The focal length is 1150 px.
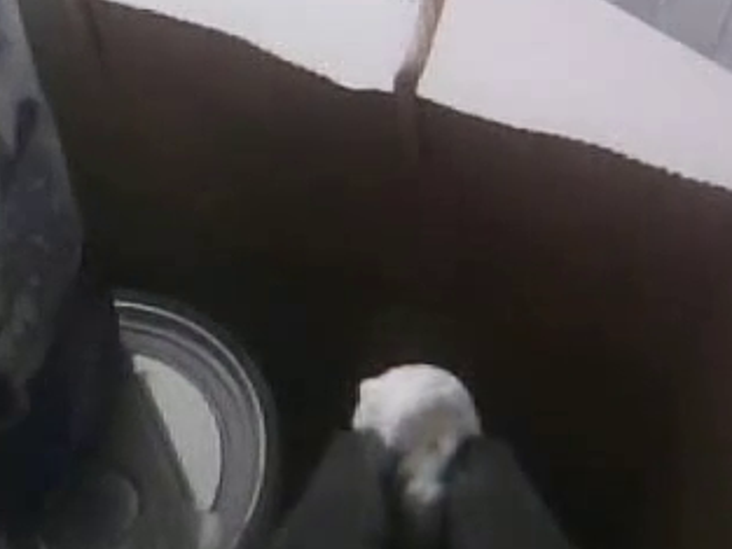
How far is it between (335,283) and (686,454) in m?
0.081

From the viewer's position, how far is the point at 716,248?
196 mm

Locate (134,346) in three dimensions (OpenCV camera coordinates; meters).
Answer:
(-0.046, 0.014, 0.232)

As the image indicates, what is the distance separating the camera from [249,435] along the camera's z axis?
0.734 feet

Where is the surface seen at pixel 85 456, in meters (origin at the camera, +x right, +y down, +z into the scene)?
(-0.051, 0.033, 0.215)

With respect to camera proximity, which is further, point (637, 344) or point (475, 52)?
point (475, 52)

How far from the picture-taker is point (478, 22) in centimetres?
61.6

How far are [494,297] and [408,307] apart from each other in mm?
23

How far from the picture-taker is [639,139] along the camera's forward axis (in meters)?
0.565

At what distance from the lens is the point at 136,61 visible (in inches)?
8.85

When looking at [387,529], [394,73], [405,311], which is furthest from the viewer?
[394,73]

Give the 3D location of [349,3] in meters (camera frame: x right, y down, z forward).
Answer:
(-0.009, -0.148, 0.624)

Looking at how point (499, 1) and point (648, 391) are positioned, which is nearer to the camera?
point (648, 391)

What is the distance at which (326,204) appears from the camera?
0.232m

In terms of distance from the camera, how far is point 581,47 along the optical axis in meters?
0.607

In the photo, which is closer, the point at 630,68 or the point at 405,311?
the point at 405,311

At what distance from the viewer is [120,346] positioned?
22.8cm

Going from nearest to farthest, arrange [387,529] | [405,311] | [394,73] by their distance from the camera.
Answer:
1. [387,529]
2. [405,311]
3. [394,73]

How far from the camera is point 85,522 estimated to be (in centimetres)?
21.4

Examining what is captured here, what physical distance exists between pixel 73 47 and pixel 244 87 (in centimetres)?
3.8

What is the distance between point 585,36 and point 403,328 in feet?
1.305

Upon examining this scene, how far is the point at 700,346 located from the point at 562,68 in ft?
1.313

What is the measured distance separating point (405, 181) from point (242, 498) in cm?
6.6
